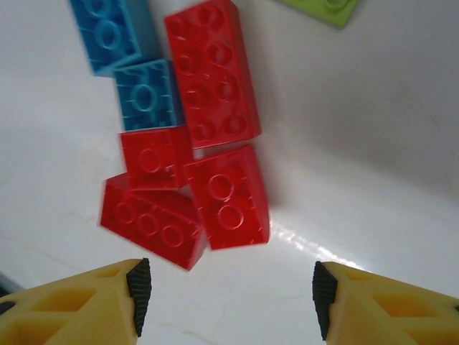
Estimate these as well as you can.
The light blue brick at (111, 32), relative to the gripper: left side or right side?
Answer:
Going by the photo, left.
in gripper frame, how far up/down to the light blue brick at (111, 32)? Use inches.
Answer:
Move 2.8 in up.
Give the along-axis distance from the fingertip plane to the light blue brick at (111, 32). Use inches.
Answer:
3.4 in more.
